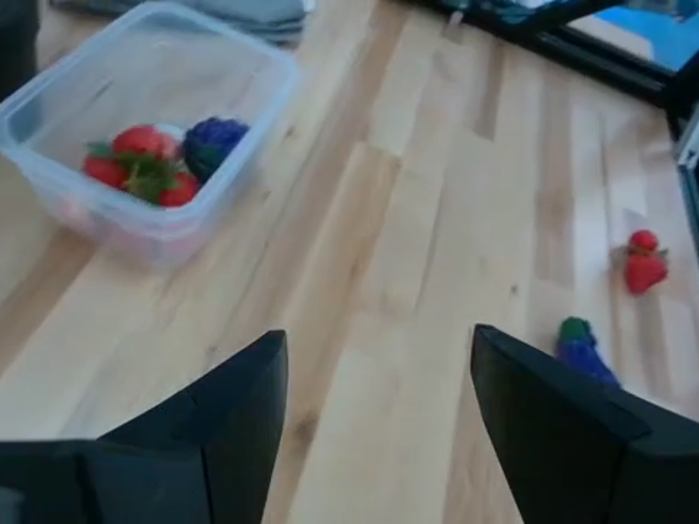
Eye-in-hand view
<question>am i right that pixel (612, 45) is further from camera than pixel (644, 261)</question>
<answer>Yes.</answer>
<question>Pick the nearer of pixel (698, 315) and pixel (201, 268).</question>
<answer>Pixel (201, 268) sits closer.</answer>
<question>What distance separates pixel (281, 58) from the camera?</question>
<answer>Maybe 33.3 cm.</answer>
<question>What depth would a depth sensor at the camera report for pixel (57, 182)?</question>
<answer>Its depth is about 23.5 cm.</answer>
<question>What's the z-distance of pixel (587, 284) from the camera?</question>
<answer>I'd estimate 42.2 cm.</answer>
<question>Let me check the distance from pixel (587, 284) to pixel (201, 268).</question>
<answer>That's roughly 32.8 cm.</answer>
